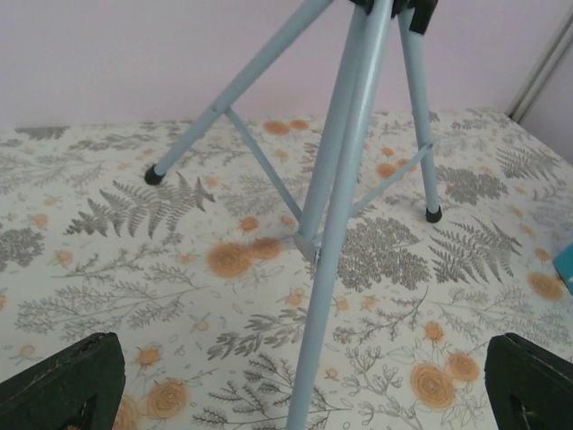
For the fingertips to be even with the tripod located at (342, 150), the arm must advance 148 mm.
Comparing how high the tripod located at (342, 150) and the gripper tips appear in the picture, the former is higher.
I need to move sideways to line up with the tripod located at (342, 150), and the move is 22 mm right.
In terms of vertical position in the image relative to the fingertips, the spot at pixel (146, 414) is further down.
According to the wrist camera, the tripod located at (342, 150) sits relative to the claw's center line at 10 mm up.
